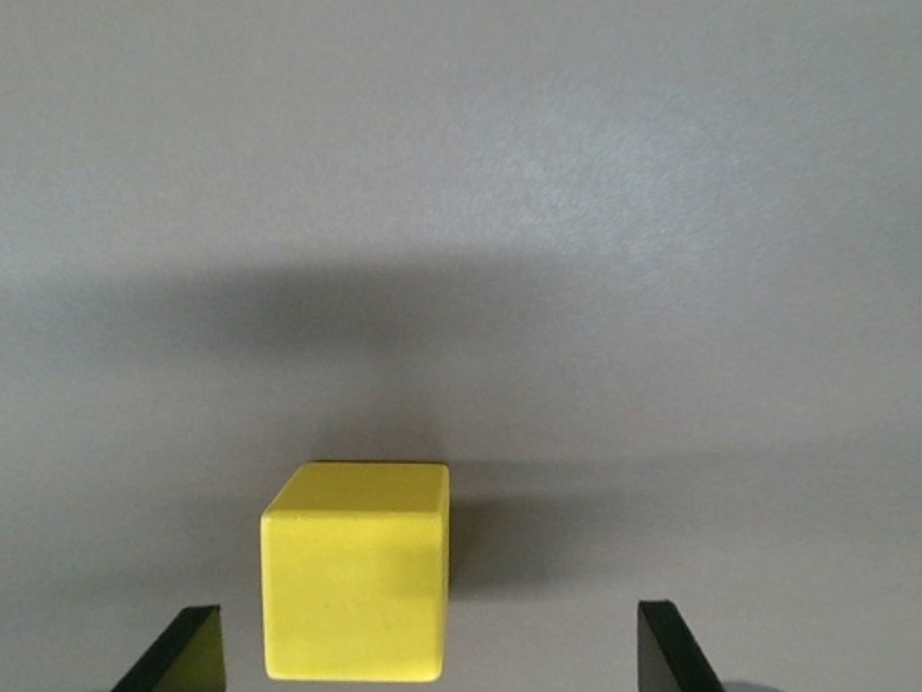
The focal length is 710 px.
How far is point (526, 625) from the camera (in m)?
0.239
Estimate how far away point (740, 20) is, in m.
0.211
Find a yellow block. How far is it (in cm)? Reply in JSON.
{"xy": [353, 530], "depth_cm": 19.2}
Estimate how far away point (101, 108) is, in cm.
21.4
